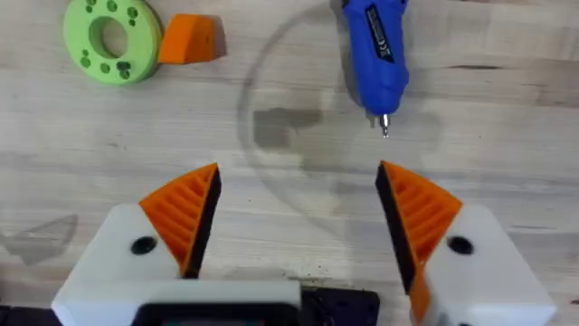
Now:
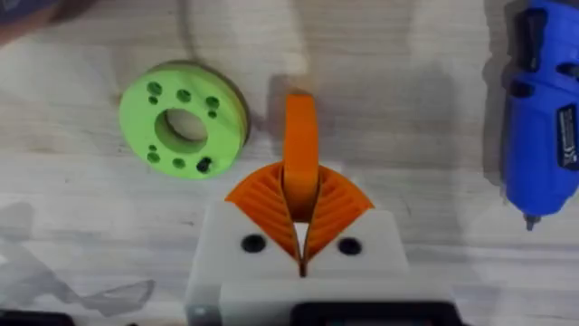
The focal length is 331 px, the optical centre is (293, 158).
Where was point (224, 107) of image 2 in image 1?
[141, 17]
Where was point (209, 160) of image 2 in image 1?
[129, 65]
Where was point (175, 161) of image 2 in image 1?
[101, 65]
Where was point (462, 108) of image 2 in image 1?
[321, 34]
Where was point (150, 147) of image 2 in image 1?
[83, 51]
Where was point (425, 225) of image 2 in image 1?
[312, 147]
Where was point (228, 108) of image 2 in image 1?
[144, 18]
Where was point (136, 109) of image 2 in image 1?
[75, 15]
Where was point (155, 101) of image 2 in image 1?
[90, 10]
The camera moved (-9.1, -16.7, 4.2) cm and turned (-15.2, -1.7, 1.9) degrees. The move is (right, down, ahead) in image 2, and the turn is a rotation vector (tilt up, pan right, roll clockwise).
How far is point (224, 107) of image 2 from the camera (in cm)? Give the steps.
In image 1: (141, 17)
Lens distortion: small
Without the rotation = (141, 17) rotated by (15.2, 1.7, -1.9) degrees = (122, -94)
Shift in y = -94 - 107 = -201 px
Pixels from centre = -94 - 158 = -252 px
Depth = (focal length * move down - pixels from centre * move ahead) / shift = (331 * (-16.7) - (-252) * 4.2) / (-201) = (-5527.7 - (-1058.4)) / (-201) = -4469.3 / (-201) = 22.2 cm
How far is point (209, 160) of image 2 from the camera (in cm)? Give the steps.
In image 1: (129, 65)
Lens distortion: small
Without the rotation = (129, 65) rotated by (15.2, 1.7, -1.9) degrees = (118, -31)
Shift in y = -31 - 160 = -191 px
Pixels from centre = -31 - 158 = -189 px
Depth = (focal length * move down - pixels from centre * move ahead) / shift = (331 * (-16.7) - (-189) * 4.2) / (-191) = (-5527.7 - (-793.8)) / (-191) = -4733.9 / (-191) = 24.8 cm
